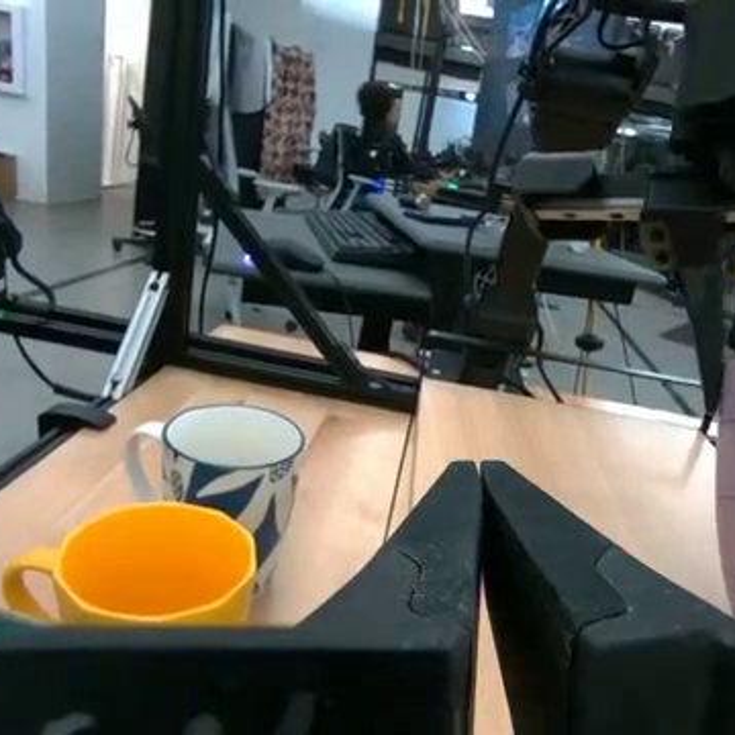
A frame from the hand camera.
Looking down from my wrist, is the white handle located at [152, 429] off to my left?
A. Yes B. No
A
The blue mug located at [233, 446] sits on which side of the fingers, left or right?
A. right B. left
B
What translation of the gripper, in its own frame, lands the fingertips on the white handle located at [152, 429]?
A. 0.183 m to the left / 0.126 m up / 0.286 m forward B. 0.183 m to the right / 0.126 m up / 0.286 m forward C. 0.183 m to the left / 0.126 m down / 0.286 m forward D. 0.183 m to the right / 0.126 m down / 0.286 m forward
C
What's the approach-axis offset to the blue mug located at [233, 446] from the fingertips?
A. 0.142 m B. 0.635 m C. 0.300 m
C
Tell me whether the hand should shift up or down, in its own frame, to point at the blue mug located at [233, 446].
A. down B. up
A
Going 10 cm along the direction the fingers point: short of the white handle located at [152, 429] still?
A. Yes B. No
A
